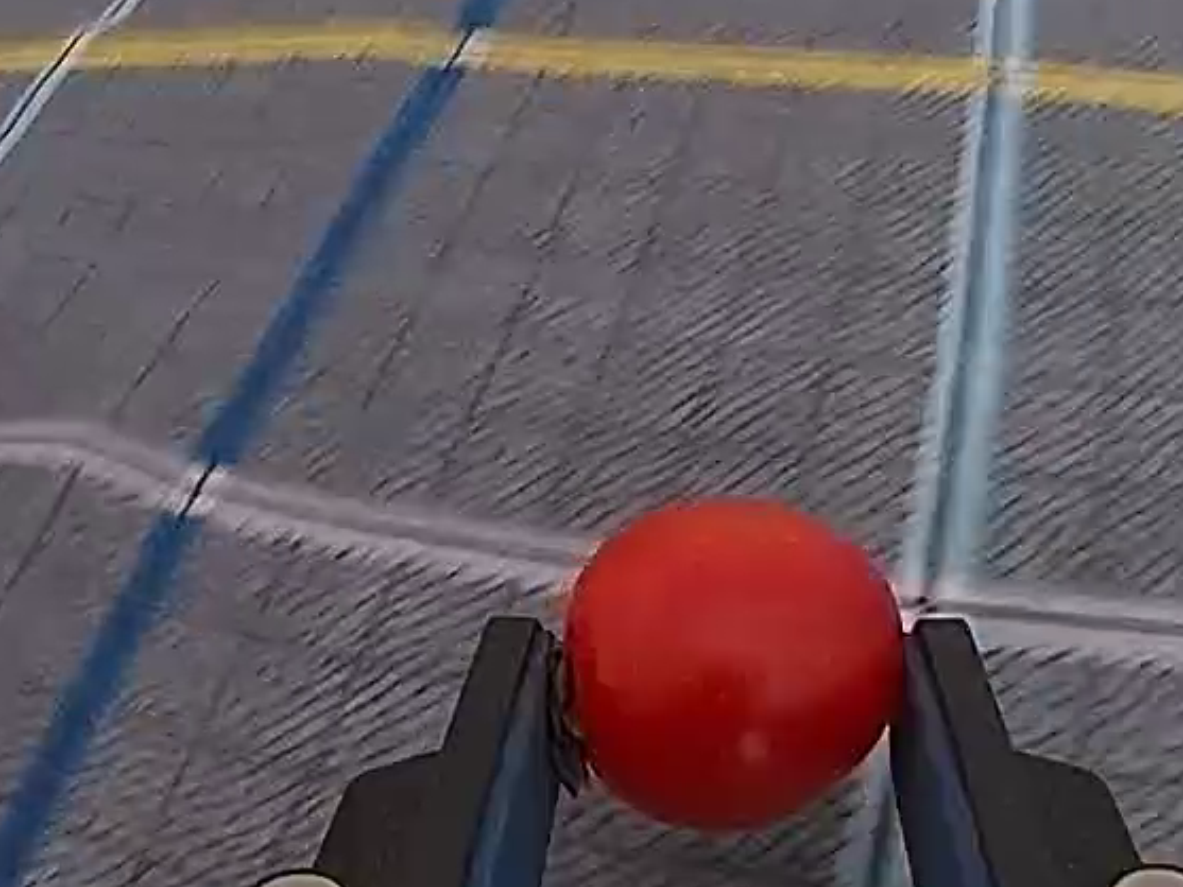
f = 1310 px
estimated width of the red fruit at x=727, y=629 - 1 inch
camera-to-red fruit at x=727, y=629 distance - 4 inches
